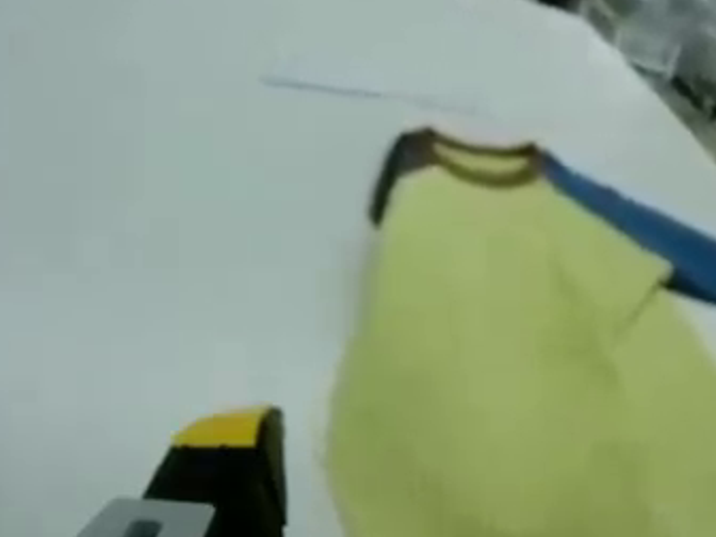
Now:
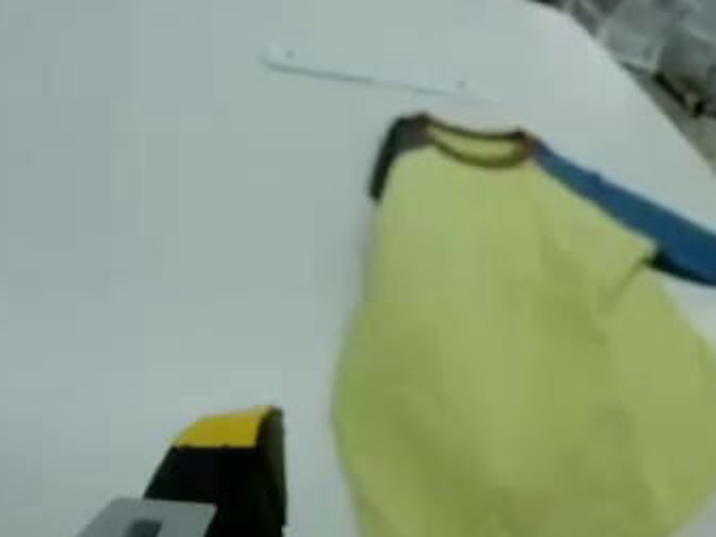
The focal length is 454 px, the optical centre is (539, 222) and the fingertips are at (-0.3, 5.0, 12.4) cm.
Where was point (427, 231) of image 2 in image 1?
[431, 254]
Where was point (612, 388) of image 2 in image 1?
[623, 417]
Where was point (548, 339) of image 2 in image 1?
[556, 370]
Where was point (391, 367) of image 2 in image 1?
[388, 401]
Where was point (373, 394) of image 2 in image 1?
[369, 427]
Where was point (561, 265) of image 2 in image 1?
[572, 288]
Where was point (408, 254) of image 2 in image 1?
[409, 279]
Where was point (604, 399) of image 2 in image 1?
[614, 429]
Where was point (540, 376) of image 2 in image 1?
[546, 409]
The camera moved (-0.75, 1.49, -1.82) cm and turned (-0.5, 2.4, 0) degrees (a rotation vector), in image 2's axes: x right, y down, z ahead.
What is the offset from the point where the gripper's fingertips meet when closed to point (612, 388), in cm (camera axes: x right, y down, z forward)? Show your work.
Same point in image 1: (623, 417)
Lens distortion: too large to triangulate
Depth by eye ≈ 31.6 cm
Right of the camera ≈ 5.4 cm
Down from the camera ≈ 12.3 cm
Offset = (right, down, depth) - fingertips = (5.4, 12.3, 31.6) - (-0.3, 5.0, 12.4) = (5.7, 7.3, 19.2) cm
Between the fingers? no
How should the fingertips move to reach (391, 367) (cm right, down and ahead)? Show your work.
Same point in image 1: (388, 401)
Lens distortion: too large to triangulate
Depth by eye ≈ 25.2 cm
Right of the camera ≈ -8.9 cm
Down from the camera ≈ 8.7 cm
Offset = (right, down, depth) - fingertips = (-8.9, 8.7, 25.2) - (-0.3, 5.0, 12.4) = (-8.6, 3.7, 12.8) cm
Between the fingers? no
